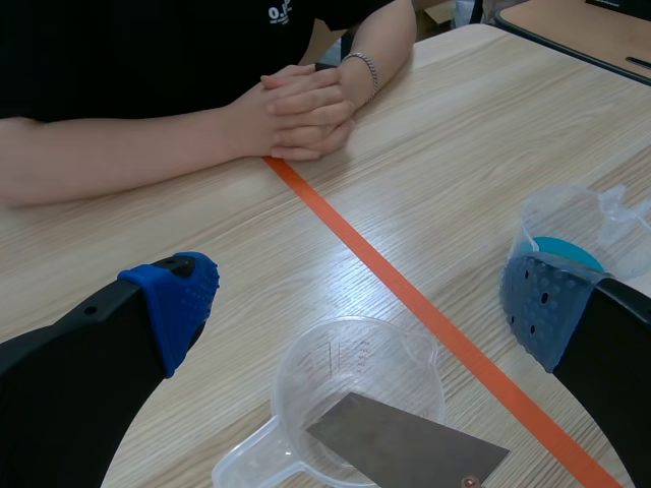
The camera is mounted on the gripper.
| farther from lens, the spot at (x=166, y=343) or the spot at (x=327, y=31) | the spot at (x=327, y=31) |
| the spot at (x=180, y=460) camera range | 27.7 cm |
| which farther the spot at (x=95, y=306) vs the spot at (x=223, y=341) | the spot at (x=223, y=341) |
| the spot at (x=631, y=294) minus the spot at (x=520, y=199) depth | -35.8 cm |
